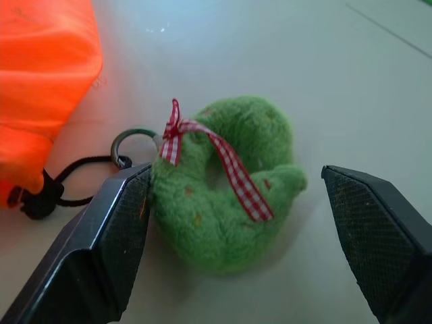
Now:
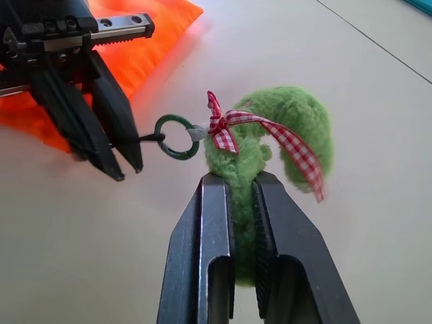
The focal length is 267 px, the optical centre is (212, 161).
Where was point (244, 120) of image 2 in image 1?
moved
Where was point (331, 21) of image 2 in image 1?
out of view
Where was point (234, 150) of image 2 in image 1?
moved
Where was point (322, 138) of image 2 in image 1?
moved
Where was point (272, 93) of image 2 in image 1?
moved
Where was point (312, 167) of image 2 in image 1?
moved
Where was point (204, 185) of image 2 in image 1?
on the gripper
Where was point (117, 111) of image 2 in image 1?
moved
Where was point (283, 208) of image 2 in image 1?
on the gripper
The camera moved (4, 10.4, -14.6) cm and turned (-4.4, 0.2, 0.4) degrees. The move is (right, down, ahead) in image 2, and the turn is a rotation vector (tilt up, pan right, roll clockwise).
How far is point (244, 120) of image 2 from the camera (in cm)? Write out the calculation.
Match in image 1: it moved, so can't triangulate
Depth: about 9.5 cm
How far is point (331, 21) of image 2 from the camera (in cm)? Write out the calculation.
Match in image 1: out of view, so can't triangulate
Depth: about 30.7 cm
